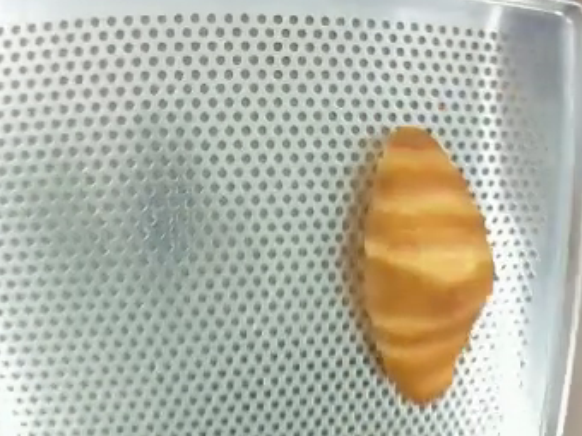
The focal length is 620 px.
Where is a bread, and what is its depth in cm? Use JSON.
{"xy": [421, 264], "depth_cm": 28.4}
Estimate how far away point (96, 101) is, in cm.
27.8
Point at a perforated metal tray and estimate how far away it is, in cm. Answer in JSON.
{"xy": [98, 207], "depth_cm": 28.9}
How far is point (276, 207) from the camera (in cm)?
31.0
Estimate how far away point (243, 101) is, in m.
0.298
